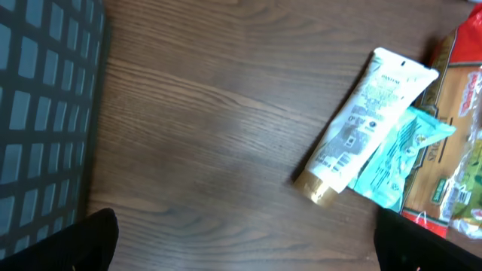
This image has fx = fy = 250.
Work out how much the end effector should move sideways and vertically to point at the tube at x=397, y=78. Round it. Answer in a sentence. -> The sideways and vertical offset from the gripper's axis to the tube at x=397, y=78 is 19 centimetres to the right and 1 centimetre up.
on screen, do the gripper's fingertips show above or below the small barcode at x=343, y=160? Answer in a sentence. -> In the shot, the gripper's fingertips are below the small barcode at x=343, y=160.
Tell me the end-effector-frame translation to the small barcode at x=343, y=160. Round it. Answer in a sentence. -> You'd move 11 centimetres to the right, 7 centimetres down and 16 centimetres forward.
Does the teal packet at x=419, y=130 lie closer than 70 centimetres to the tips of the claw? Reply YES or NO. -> YES.
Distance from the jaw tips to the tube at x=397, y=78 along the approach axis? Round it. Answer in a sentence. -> Measured along the approach axis, the fingertips are short of the tube at x=397, y=78 by 22 centimetres.
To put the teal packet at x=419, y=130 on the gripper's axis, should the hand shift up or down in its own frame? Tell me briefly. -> It's down.
